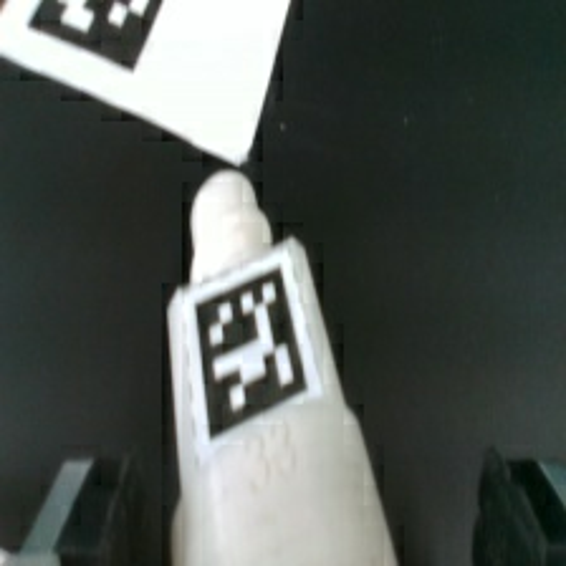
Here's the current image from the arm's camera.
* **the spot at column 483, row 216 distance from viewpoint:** 0.139 m.
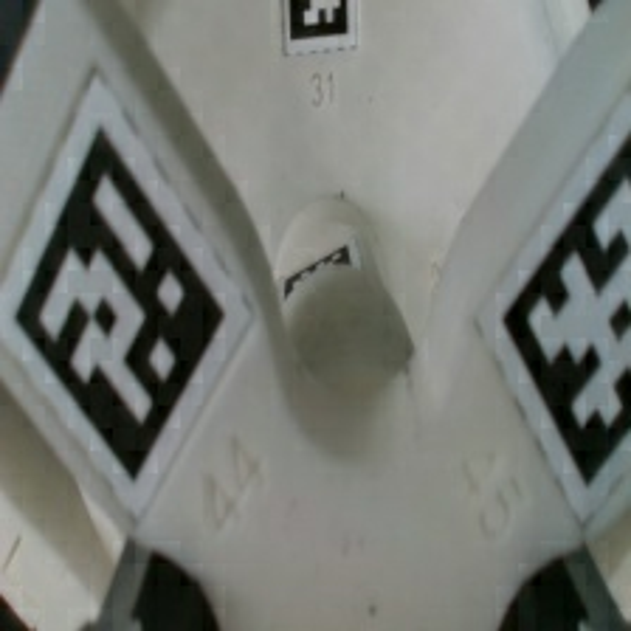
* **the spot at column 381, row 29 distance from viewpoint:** 0.156 m.
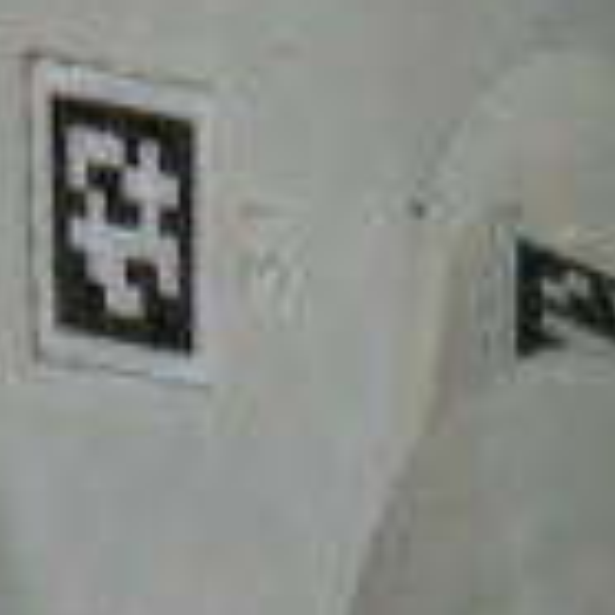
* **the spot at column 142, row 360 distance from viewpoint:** 0.153 m.
